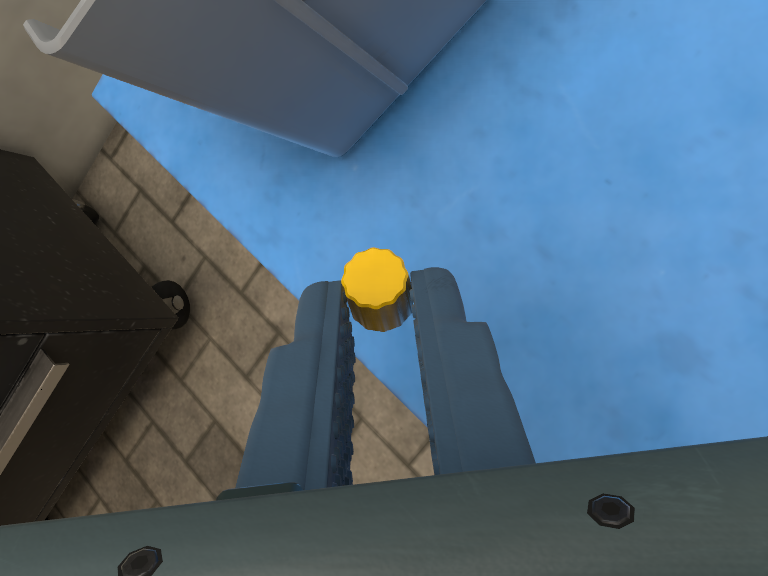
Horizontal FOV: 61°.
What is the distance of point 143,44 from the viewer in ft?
0.475

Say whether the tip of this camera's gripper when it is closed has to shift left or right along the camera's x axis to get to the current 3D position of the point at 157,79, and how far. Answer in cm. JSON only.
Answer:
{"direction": "left", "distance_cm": 5.4}

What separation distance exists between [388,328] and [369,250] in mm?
21

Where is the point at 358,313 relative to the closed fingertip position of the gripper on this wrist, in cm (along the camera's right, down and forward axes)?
(-0.6, 0.1, -0.6)

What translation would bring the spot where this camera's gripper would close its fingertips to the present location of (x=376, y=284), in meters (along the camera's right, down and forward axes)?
(-0.001, -0.006, -0.011)

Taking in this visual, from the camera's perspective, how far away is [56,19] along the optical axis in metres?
1.066

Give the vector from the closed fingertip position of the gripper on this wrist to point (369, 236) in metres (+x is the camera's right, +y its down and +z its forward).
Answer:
(-0.005, -0.025, 0.077)

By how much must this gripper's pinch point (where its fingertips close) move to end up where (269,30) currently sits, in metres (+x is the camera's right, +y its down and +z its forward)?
(-0.029, -0.072, 0.003)

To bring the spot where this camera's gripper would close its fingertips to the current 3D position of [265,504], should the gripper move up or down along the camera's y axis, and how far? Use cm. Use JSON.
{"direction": "down", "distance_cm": 2.0}

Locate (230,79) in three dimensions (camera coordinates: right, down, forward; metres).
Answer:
(-0.041, -0.055, 0.172)

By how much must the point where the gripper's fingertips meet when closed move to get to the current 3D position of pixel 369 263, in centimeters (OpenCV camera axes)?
(-0.3, -1.1, -0.9)

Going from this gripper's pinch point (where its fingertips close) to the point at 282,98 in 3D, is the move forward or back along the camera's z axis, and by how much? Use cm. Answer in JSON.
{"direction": "forward", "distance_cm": 2.8}

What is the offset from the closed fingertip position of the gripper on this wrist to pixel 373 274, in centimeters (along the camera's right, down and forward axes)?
(-0.2, -0.9, -1.0)

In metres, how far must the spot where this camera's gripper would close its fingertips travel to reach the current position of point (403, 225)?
0.077

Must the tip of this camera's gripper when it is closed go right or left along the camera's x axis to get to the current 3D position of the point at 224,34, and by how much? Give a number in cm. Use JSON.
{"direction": "left", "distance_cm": 3.8}

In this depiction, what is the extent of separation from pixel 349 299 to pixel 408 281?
0.58 inches

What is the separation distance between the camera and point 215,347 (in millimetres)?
1169

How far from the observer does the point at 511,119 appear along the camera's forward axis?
219 millimetres

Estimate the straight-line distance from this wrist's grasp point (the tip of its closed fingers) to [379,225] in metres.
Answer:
0.080

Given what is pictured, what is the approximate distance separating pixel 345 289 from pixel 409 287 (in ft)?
0.052
